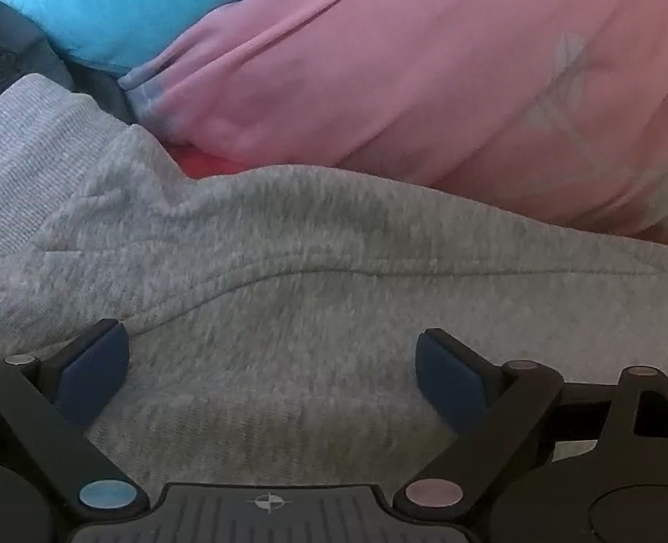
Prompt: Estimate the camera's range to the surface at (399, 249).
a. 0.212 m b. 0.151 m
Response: a. 0.212 m

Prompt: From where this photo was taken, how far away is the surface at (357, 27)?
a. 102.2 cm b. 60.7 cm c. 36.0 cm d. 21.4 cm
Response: d. 21.4 cm

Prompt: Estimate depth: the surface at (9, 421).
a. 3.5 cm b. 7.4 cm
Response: b. 7.4 cm

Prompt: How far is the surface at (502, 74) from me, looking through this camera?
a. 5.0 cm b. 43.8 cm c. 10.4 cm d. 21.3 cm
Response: d. 21.3 cm

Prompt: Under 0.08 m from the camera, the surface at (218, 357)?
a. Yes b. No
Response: b. No

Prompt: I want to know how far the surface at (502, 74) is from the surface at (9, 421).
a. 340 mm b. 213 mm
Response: b. 213 mm

